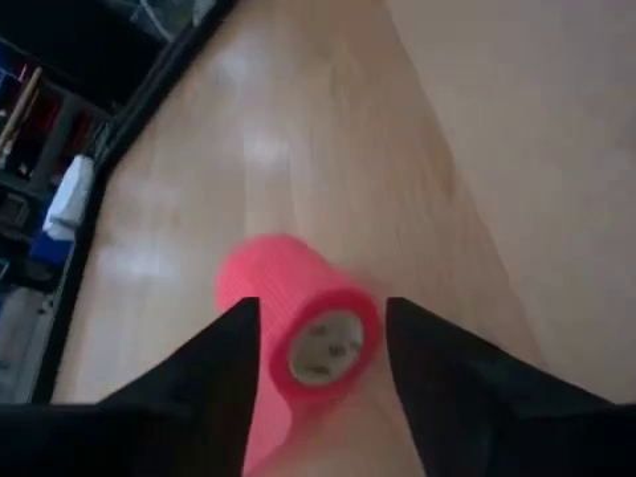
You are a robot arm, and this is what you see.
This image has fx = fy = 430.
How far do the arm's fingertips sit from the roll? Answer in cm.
Approximately 2.6cm
